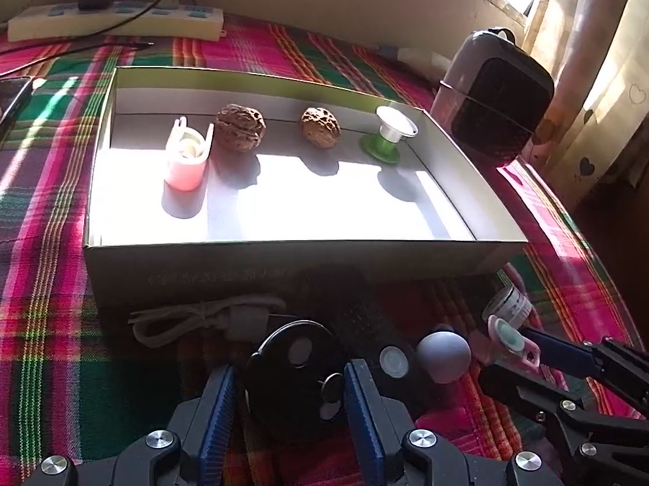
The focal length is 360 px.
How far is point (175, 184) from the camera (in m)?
0.172
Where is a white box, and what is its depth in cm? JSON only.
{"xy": [290, 256], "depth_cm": 13.1}
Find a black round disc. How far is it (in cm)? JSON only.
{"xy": [296, 396], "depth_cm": 11.2}
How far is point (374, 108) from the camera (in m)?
0.255
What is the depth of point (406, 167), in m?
0.261
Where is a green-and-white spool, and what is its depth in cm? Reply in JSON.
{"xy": [392, 133], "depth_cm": 23.8}
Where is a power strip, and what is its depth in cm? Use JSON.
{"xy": [111, 17], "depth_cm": 27.2}
